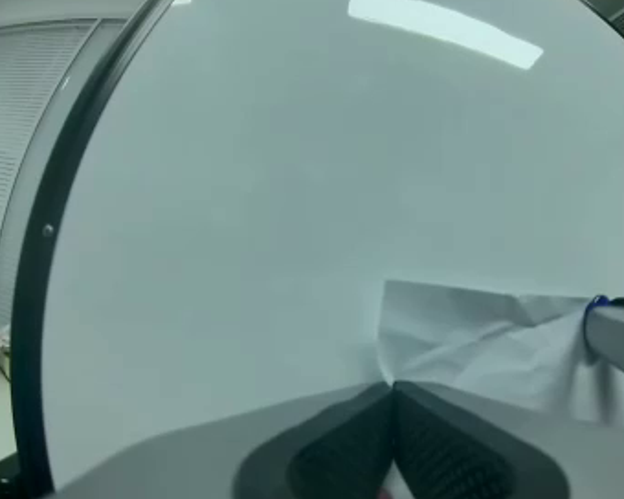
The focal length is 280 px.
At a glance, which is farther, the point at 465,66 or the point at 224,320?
the point at 465,66

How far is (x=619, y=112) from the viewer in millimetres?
145

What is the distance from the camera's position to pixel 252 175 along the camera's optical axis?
0.12m

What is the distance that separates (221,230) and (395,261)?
7.5 centimetres

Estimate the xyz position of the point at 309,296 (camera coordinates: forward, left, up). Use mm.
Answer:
(114, 1, -19)

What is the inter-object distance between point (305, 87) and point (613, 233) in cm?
22.6

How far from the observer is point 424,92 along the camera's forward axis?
0.13 meters

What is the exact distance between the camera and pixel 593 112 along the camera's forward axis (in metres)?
0.14

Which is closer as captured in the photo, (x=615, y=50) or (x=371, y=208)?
(x=371, y=208)

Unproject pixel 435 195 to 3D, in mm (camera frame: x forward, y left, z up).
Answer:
(119, -57, 26)

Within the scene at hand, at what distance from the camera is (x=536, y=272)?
11.4 centimetres

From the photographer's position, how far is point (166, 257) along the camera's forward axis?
11.8cm

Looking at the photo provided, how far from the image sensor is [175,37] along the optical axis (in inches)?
5.55

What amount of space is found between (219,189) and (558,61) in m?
0.28

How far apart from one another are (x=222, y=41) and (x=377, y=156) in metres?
0.11

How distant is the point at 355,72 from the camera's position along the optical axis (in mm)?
131

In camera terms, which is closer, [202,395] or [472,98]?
[202,395]
